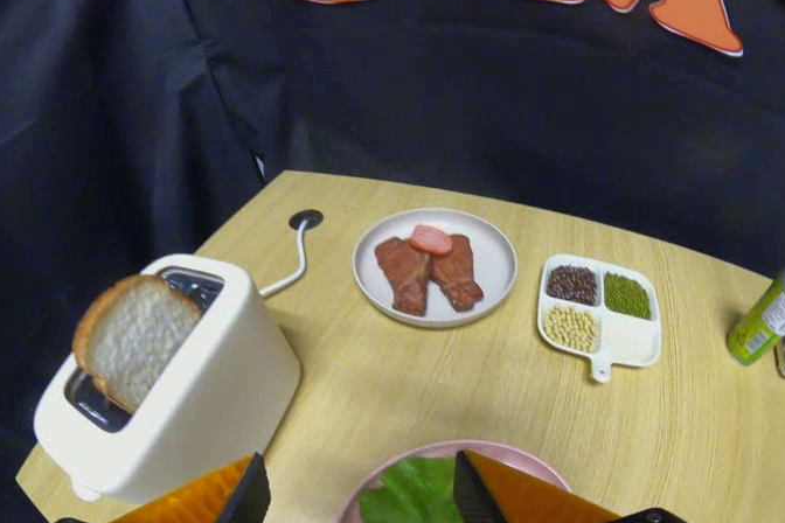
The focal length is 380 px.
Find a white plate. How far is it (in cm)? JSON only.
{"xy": [493, 250], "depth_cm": 48.1}
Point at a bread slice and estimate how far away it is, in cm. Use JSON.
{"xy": [140, 320], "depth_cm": 22.2}
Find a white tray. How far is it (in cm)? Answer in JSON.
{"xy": [627, 346], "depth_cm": 35.0}
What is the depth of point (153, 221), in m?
0.844
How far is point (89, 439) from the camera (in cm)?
18.8
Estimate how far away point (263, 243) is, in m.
0.574
